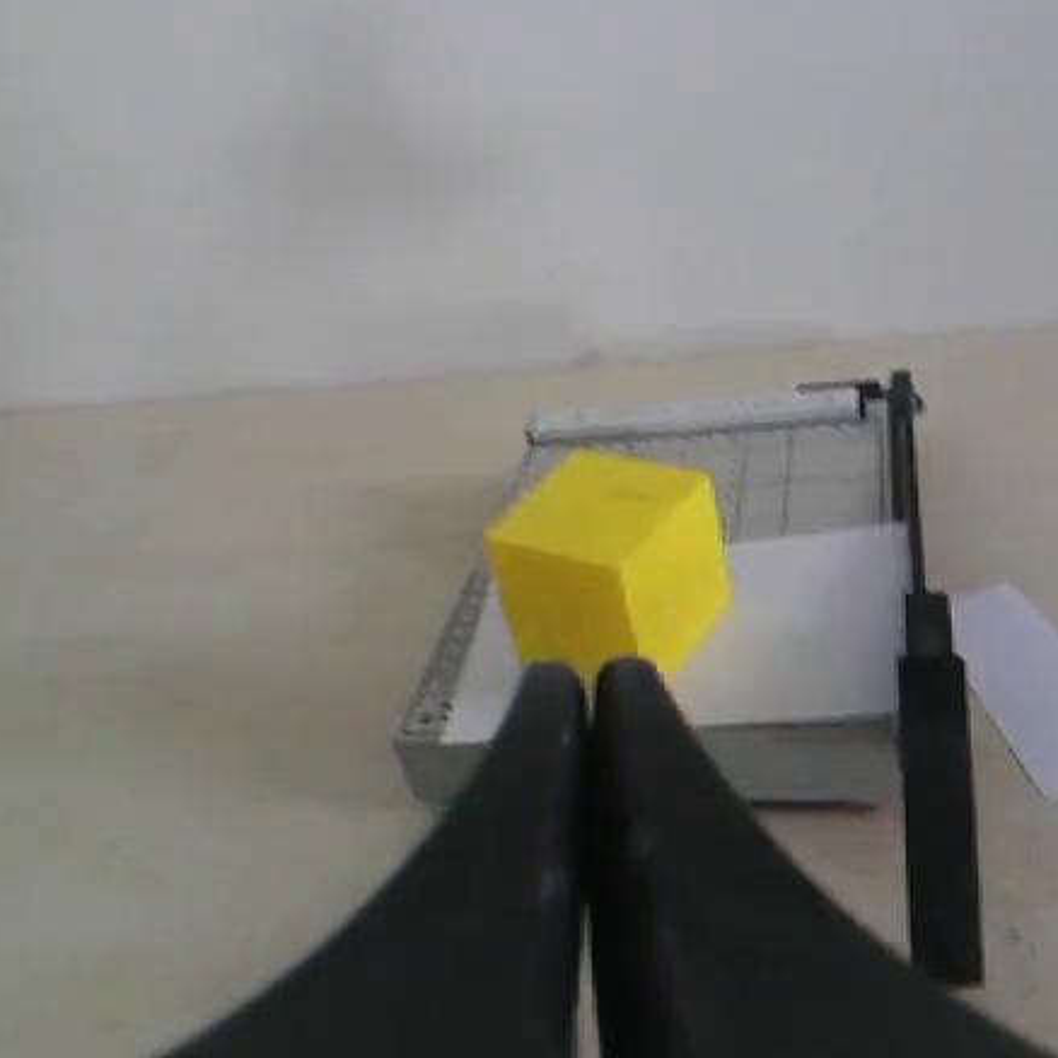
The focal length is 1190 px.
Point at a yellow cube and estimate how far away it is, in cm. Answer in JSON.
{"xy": [607, 556], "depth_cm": 39.6}
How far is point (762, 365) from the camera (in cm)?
70.0
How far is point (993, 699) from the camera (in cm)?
43.4
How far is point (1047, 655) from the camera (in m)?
0.447
